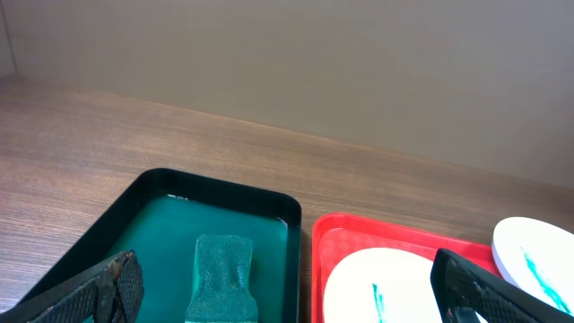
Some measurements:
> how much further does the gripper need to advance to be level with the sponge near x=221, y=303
About 8.3 centimeters along the axis.
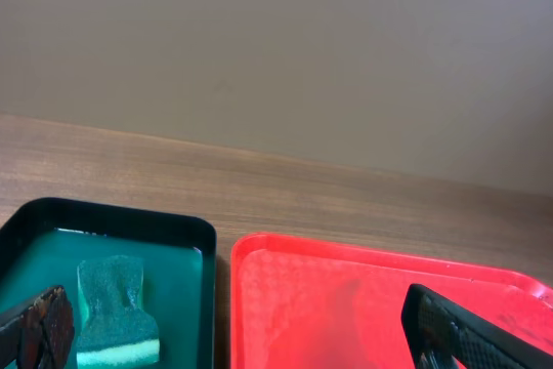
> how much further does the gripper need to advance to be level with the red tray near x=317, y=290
About 19.3 centimeters along the axis.
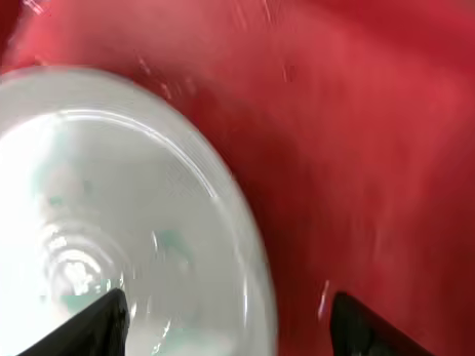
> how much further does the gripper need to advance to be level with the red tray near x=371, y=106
About 4.7 centimeters along the axis.
